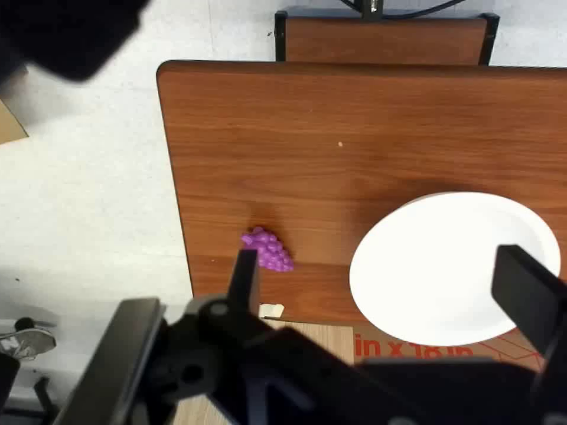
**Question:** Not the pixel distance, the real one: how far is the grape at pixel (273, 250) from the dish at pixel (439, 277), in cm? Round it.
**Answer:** 21 centimetres

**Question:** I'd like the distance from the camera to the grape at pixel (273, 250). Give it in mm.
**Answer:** 505 millimetres

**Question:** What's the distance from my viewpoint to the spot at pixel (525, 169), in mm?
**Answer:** 446 millimetres

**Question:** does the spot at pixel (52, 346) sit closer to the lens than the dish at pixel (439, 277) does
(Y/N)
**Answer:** N

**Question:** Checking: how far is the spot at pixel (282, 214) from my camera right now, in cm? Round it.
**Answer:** 52 centimetres

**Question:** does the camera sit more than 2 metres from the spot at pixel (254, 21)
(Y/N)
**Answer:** N

